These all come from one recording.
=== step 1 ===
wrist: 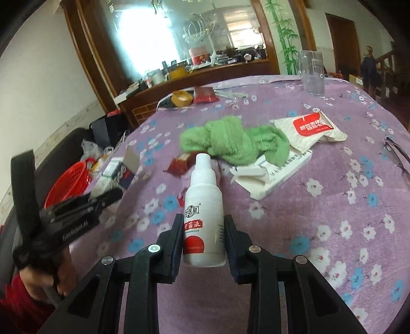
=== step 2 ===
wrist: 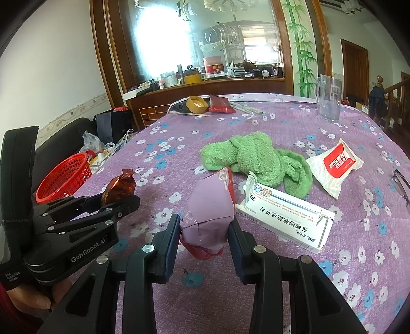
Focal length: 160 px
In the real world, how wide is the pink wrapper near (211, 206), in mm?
I'd estimate 35 millimeters.
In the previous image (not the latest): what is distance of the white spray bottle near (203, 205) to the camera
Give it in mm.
About 109 millimeters.
